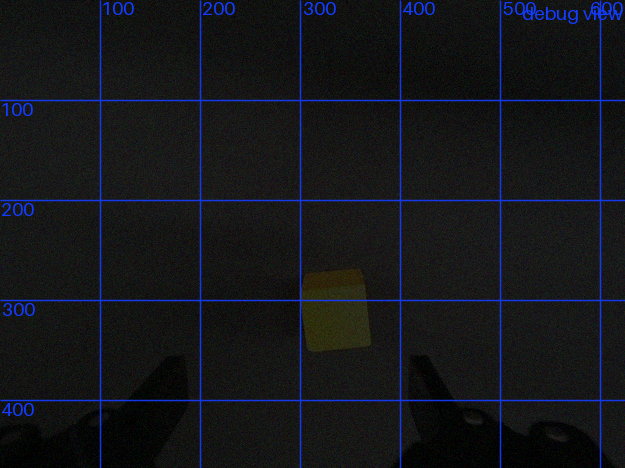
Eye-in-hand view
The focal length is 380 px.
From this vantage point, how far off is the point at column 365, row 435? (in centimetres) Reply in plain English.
From the viewpoint of this photo, the point at column 365, row 435 is 35.7 cm away.
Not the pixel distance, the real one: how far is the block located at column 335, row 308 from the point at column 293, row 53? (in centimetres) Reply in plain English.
The distance of the block located at column 335, row 308 from the point at column 293, row 53 is about 20.6 cm.
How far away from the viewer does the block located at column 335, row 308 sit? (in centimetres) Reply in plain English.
By my estimate, the block located at column 335, row 308 is 28.5 cm from the camera.
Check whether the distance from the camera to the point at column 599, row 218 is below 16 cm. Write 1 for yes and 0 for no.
0
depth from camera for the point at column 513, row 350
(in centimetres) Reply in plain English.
From the lens, the point at column 513, row 350 is about 33.7 cm away.
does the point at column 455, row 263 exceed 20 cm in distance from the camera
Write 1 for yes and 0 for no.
1
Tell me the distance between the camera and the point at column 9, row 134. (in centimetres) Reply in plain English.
The depth at the point at column 9, row 134 is 32.3 cm.
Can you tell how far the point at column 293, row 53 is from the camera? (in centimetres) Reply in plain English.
Along the camera's viewing axis, the point at column 293, row 53 is 30.4 cm out.
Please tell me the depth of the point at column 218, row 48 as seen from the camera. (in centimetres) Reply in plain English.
Relative to the camera, the point at column 218, row 48 sits at a depth of 30.5 cm.
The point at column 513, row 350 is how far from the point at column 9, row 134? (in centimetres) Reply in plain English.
A string stretched from the point at column 9, row 134 to the point at column 513, row 350 would measure 48.1 cm.
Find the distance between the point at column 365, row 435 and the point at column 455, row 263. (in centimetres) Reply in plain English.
The point at column 365, row 435 and the point at column 455, row 263 are 18.5 cm apart.
